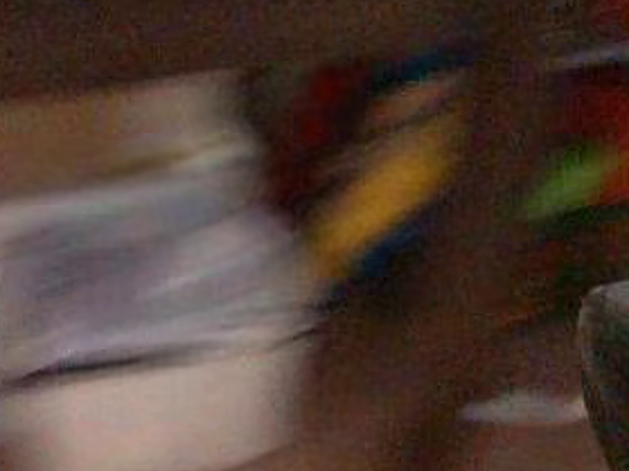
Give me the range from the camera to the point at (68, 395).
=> Measured from the camera, the point at (68, 395) is 90.4 centimetres away.
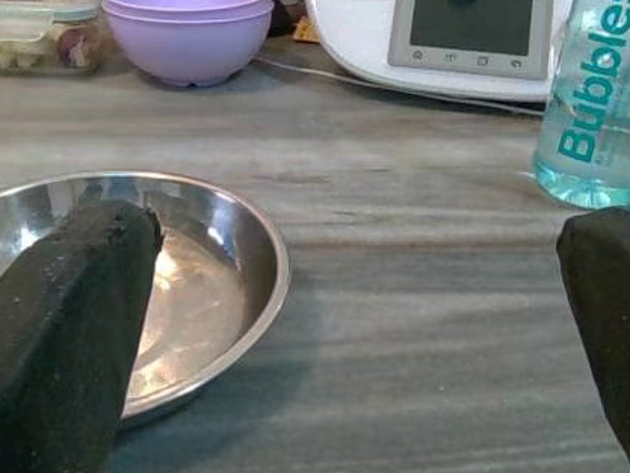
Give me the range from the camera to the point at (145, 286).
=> Measured from the camera, the point at (145, 286) is 9.6 centimetres away.
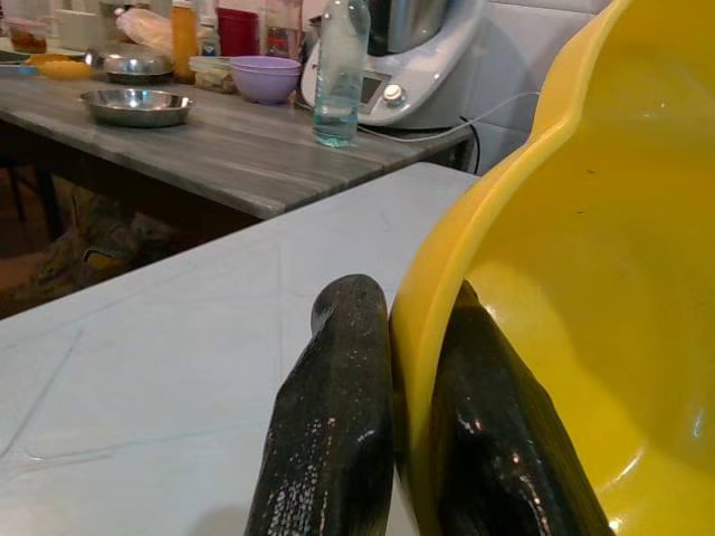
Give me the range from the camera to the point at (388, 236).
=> Measured from the camera, the point at (388, 236) is 43.9 centimetres away.
